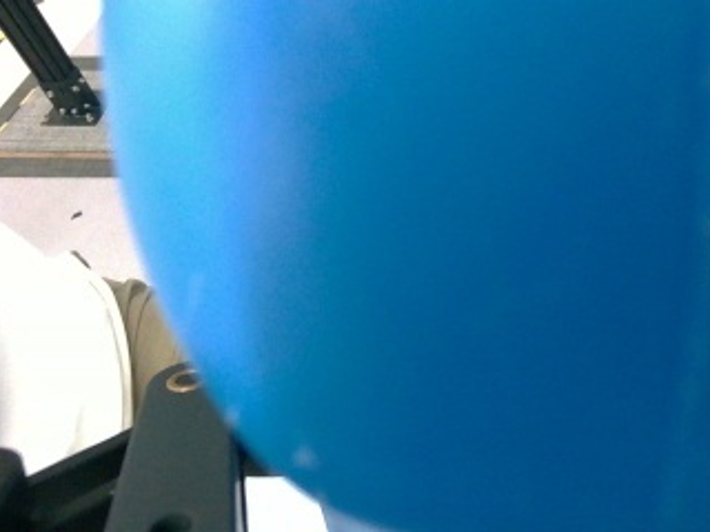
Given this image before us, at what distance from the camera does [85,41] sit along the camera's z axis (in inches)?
75.51

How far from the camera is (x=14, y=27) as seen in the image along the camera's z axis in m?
1.389

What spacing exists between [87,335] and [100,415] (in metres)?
0.063

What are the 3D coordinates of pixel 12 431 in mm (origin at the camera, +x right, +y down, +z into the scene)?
(-216, 105, 321)

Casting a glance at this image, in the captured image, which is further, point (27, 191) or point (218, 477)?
point (27, 191)

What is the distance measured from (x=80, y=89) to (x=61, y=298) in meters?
1.436

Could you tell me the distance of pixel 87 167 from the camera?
57.63 inches

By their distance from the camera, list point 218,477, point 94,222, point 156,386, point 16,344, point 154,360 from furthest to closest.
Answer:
point 94,222 → point 154,360 → point 16,344 → point 156,386 → point 218,477

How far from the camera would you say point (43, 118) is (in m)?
1.602

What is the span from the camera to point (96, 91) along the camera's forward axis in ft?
5.410

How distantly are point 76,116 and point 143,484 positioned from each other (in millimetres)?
1825

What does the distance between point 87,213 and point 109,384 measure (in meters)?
1.116

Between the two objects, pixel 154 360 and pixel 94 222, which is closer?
pixel 154 360

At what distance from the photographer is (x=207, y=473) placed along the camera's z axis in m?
0.066

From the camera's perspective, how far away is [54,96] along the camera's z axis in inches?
61.05

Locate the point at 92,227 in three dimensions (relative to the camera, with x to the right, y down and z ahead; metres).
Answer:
(-0.686, -0.102, 1.316)

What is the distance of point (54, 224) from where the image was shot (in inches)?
52.58
